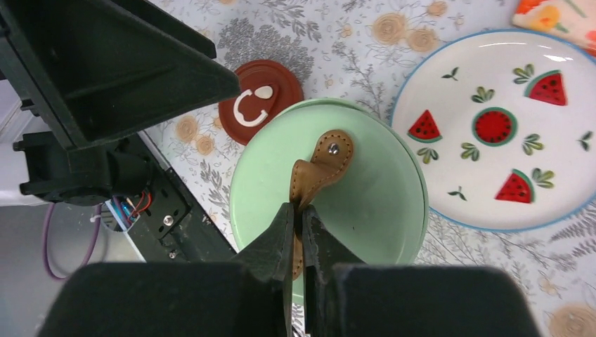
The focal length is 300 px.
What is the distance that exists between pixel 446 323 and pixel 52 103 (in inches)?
6.03

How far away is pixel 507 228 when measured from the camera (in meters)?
0.299

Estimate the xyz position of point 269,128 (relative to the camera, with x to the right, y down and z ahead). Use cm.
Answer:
(-1.7, -2.3, 16.3)

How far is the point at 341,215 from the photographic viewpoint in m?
0.143

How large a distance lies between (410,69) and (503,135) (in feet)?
0.398

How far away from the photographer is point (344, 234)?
0.463 feet

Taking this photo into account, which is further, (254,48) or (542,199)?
(254,48)

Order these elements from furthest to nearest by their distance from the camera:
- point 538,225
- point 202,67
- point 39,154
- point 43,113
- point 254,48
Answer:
point 254,48, point 39,154, point 538,225, point 202,67, point 43,113

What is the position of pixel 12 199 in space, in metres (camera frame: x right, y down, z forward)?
(-0.294, 0.028, 0.306)

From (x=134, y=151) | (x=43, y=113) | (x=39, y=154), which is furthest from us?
(x=134, y=151)

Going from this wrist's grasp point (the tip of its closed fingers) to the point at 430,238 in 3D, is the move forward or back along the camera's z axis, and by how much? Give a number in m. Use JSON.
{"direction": "forward", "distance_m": 0.184}

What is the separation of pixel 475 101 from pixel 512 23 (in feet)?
0.294

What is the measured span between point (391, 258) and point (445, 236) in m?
0.228

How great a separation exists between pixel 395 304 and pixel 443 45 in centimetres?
37.9

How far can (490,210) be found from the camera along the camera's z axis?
1.010 ft

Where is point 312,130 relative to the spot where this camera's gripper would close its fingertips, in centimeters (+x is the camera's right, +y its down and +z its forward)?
(0.7, -3.9, 0.2)

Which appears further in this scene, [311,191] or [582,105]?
[582,105]

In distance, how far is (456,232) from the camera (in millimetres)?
326

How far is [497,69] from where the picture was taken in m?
0.315

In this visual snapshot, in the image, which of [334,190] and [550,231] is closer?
[334,190]

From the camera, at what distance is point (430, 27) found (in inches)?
13.63

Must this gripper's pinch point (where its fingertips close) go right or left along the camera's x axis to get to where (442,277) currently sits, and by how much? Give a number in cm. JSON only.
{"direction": "right", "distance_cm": 1.6}

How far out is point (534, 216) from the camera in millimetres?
293

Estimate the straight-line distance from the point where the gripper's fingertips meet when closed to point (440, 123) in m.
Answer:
0.246

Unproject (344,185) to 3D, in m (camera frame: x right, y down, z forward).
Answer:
(0.021, 0.006, 0.143)

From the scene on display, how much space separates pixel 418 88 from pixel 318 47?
13.7cm

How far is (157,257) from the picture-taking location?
0.437 metres
